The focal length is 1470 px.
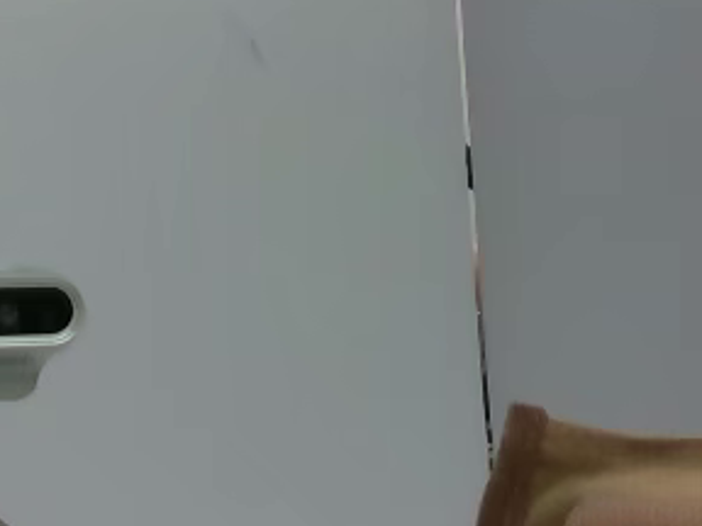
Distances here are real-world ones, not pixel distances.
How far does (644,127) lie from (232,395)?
1.037ft

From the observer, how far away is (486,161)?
1.067m

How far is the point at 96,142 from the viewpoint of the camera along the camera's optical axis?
3.075 ft

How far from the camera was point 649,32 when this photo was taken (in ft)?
2.990

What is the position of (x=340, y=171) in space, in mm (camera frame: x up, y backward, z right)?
(63, -1023, -7)

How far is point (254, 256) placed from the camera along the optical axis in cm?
99.2

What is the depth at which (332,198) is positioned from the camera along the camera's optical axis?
40.17 inches

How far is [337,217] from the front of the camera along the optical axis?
3.354 ft

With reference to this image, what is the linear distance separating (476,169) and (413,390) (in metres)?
0.167

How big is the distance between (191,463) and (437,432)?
7.50 inches

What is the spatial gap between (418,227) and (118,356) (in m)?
0.241

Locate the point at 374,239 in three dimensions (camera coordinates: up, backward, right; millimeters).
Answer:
(16, -1037, 16)

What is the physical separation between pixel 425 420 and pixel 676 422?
197 mm

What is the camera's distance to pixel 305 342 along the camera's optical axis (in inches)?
39.81

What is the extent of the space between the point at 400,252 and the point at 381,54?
5.50 inches

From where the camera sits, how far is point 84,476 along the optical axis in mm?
934

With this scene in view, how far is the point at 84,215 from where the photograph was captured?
3.064 ft

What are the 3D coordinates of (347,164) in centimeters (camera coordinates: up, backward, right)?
(6.9, -102.6, -0.2)
